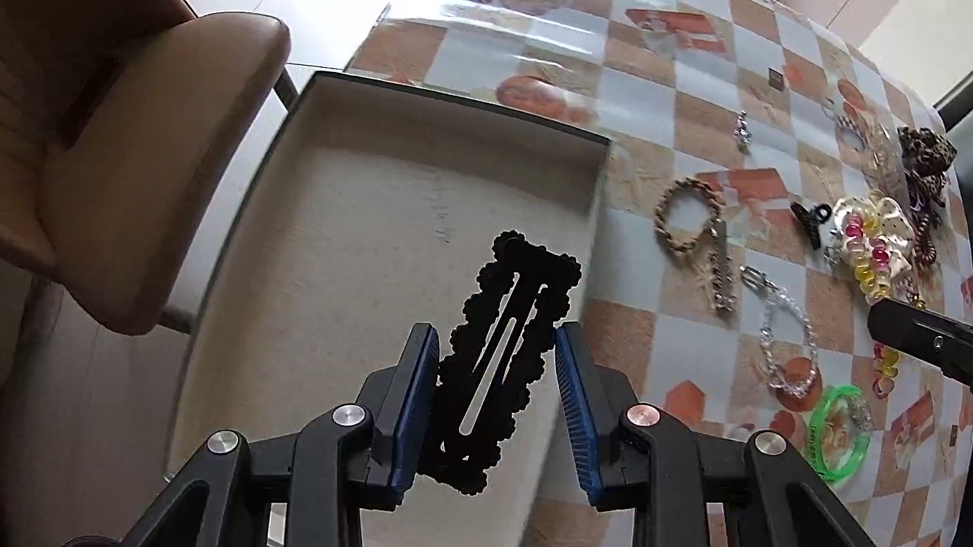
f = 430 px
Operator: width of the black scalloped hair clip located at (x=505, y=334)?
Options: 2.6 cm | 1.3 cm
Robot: 2.6 cm
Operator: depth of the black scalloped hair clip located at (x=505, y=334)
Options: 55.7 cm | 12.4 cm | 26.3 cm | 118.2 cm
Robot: 12.4 cm
